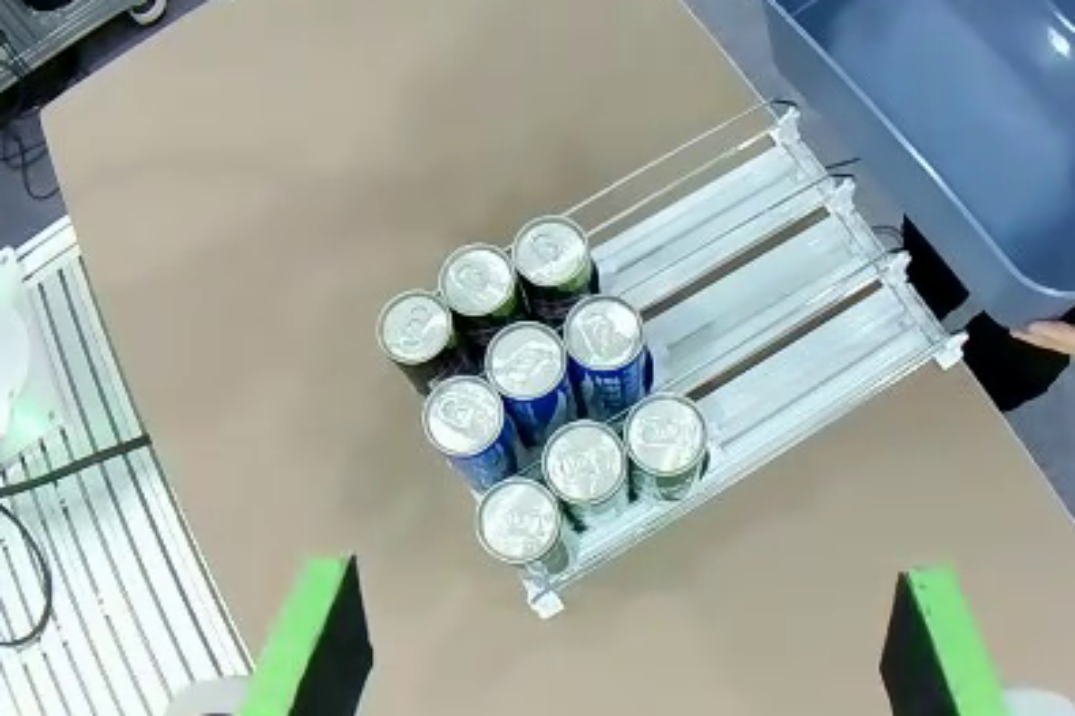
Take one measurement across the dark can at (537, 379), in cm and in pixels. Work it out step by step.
True span: about 4.4 cm
Edges: (502, 399), (564, 364)
Span in the image = sqrt((564 - 502)^2 + (399 - 364)^2) = 71 px
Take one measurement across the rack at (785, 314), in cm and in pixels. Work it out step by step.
True span: about 25.9 cm
Edges: (578, 204), (747, 474)
Span in the image = sqrt((747 - 578)^2 + (474 - 204)^2) = 319 px
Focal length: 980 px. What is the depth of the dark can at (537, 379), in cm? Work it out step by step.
Distance = focal length * true span / span in the image = 980 * 4.4 / 71 = 60.7 cm
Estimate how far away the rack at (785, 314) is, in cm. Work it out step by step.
Distance = focal length * true span / span in the image = 980 * 25.9 / 319 = 79.6 cm
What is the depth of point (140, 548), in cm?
85.9
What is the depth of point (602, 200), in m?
0.803
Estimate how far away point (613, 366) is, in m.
0.612
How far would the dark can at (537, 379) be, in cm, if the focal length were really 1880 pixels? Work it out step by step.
Distance = focal length * true span / span in the image = 1880 * 4.4 / 71 = 116.5 cm
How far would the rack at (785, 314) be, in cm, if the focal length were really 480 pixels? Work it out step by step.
Distance = focal length * true span / span in the image = 480 * 25.9 / 319 = 39.0 cm
